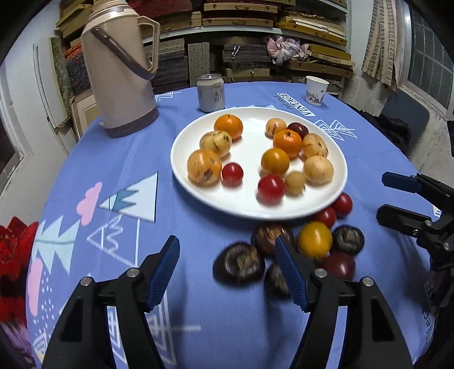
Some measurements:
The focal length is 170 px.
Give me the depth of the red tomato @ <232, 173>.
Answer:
20.6cm
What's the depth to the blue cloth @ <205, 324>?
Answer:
12.5cm
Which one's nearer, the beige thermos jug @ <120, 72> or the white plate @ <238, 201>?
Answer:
the white plate
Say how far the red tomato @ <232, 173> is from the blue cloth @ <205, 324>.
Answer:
16.6cm
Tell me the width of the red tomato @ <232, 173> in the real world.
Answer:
2.6cm
